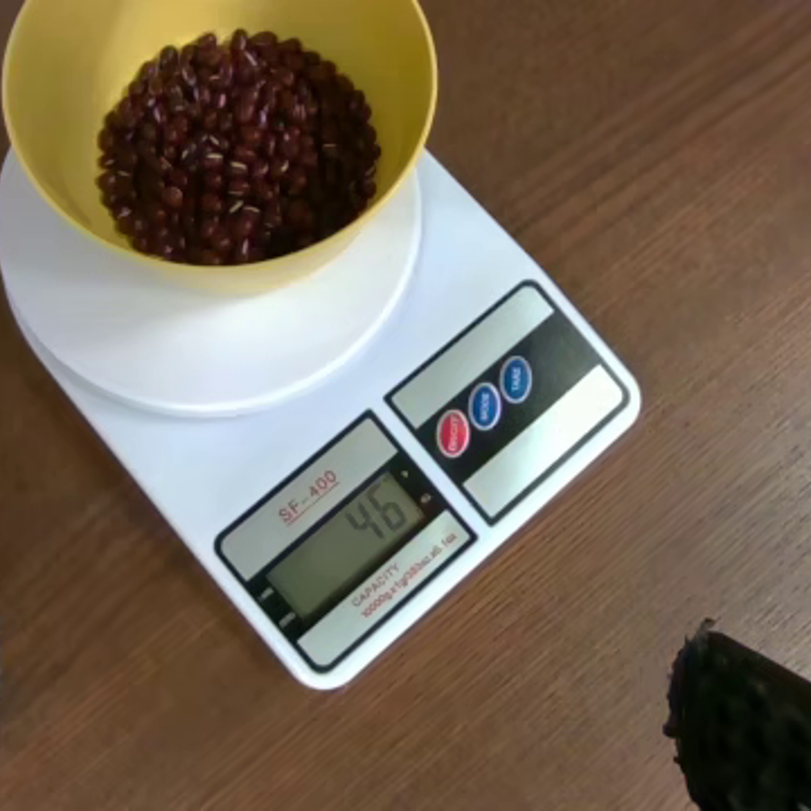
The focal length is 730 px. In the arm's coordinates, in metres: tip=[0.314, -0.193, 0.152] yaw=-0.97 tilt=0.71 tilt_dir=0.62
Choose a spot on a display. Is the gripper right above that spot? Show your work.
Display: at (379, 523)
Where the gripper would land: (350, 624)
Error right in the image ≈ 0.009 m
Error up in the image ≈ 0.033 m
Image right, in the arm's axes = (cos(yaw), sin(yaw)) = (cos(-0.97), sin(-0.97)) = (0.565, -0.825)
Image up, in the arm's axes = (-sin(yaw), cos(yaw)) = (0.825, 0.565)
Move = error right × image right + error up × image up = 0.009 × (0.565, -0.825) + 0.033 × (0.825, 0.565) = (0.032, 0.011) m
Target = tip + move = (0.314, -0.193) + (0.032, 0.011) = (0.346, -0.182) m
Length of the move = √(0.032² + 0.011²) = 0.034 m
Lined up (within 0.02 m)? 0.034 ≥ 0.02, so no
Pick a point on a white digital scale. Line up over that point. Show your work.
White digital scale: at (188, 359)
Where the gripper would land: (350, 624)
Error right in the image ≈ -0.052 m
Error up in the image ≈ 0.082 m
Image right, in the arm's axes = (cos(yaw), sin(yaw)) = (cos(-0.97), sin(-0.97)) = (0.565, -0.825)
Image up, in the arm's axes = (-sin(yaw), cos(yaw)) = (0.825, 0.565)
Move = error right × image right + error up × image up = -0.052 × (0.565, -0.825) + 0.082 × (0.825, 0.565) = (0.038, 0.089) m
Target = tip + move = (0.314, -0.193) + (0.038, 0.089) = (0.352, -0.104) m
Length of the move = √(0.038² + 0.089²) = 0.097 m
Lined up to begin with (within 0.02 m)? 0.097 ≥ 0.02, so no
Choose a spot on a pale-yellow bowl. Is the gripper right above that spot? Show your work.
Pale-yellow bowl: at (52, 136)
Where the gripper would land: (350, 624)
Error right in the image ≈ -0.089 m
Error up in the image ≈ 0.141 m
Image right, in the arm's axes = (cos(yaw), sin(yaw)) = (cos(-0.97), sin(-0.97)) = (0.565, -0.825)
Image up, in the arm's axes = (-sin(yaw), cos(yaw)) = (0.825, 0.565)
Move = error right × image right + error up × image up = -0.089 × (0.565, -0.825) + 0.141 × (0.825, 0.565) = (0.066, 0.153) m
Target = tip + move = (0.314, -0.193) + (0.066, 0.153) = (0.380, -0.040) m
Length of the move = √(0.066² + 0.153²) = 0.167 m
Lined up (within 0.02 m)? 0.167 ≥ 0.02, so no
